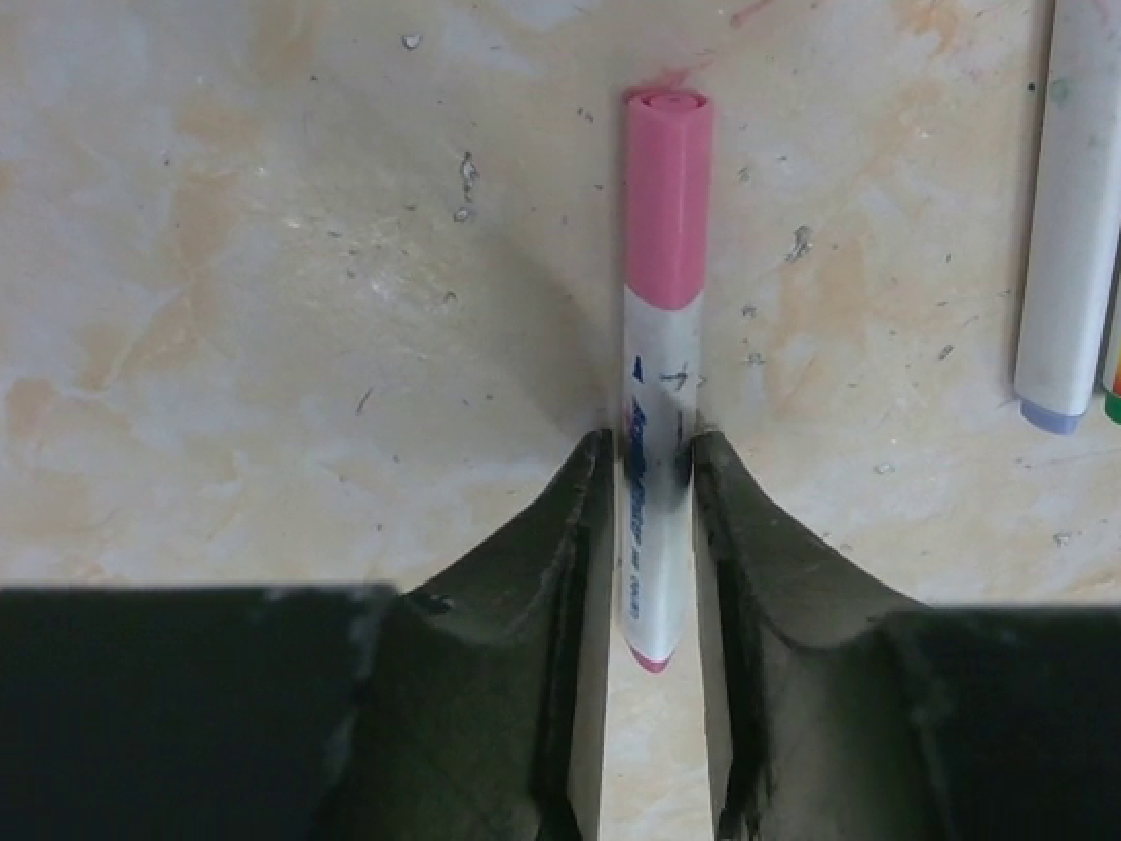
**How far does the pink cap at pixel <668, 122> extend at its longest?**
0.033 m

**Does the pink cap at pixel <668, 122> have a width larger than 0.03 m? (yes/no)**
no

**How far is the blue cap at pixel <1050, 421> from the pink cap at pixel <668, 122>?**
0.090 m

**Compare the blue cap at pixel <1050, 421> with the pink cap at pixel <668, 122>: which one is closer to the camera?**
the pink cap

